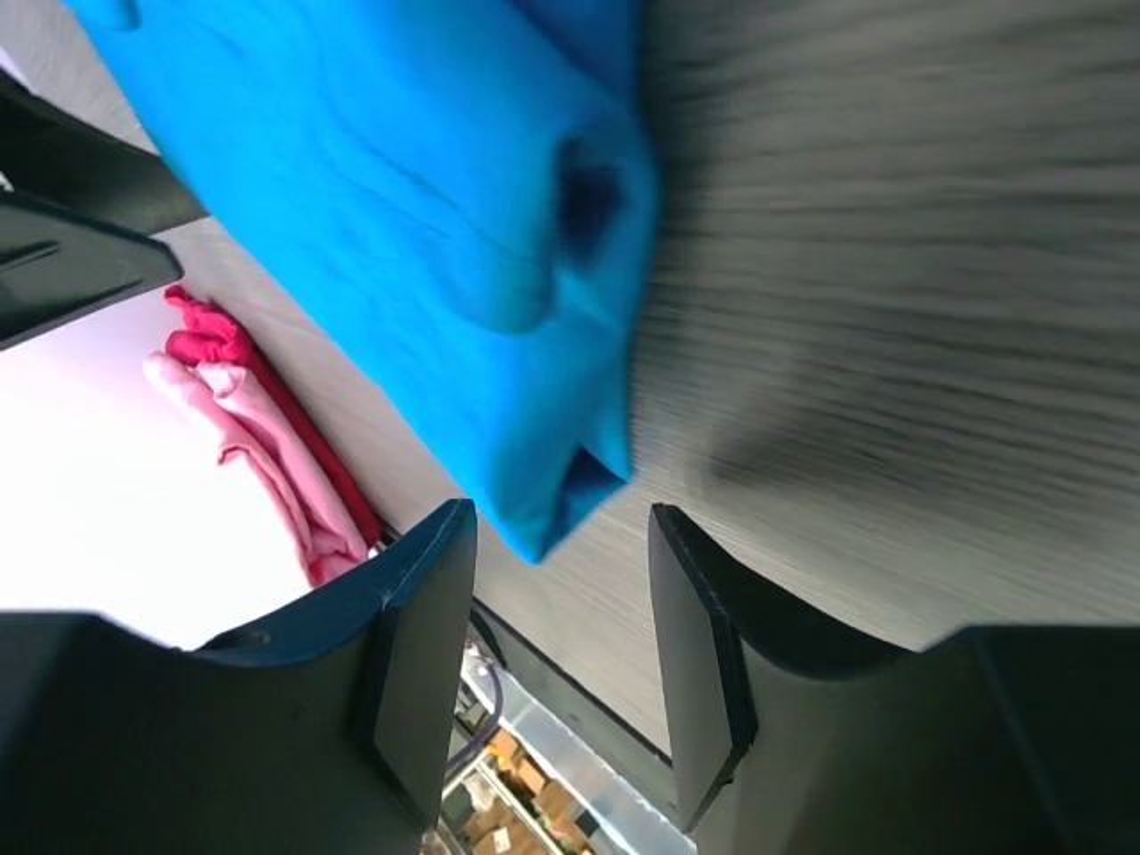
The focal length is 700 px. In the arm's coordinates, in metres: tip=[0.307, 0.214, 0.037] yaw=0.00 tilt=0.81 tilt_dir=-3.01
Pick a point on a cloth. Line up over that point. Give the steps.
Cloth: at (433, 164)
Spot straight below the gripper: (620, 460)
Error right in the picture ≈ -0.026 m
Error up in the picture ≈ 0.072 m
Picture right, in the arm's axes = (cos(yaw), sin(yaw)) = (cos(0.00), sin(0.00)) = (1.000, 0.000)
Picture up, in the arm's axes = (-sin(yaw), cos(yaw)) = (0.000, 1.000)
Move = error right × picture right + error up × picture up = -0.026 × (1.000, 0.000) + 0.072 × (0.000, 1.000) = (-0.026, 0.072) m
New position = tip + move = (0.307, 0.214) + (-0.026, 0.072) = (0.281, 0.286) m
Distance to move = √((-0.026)² + 0.072²) = 0.077 m
Lined up before moving (within 0.02 m)? 0.077 ≥ 0.02, so no
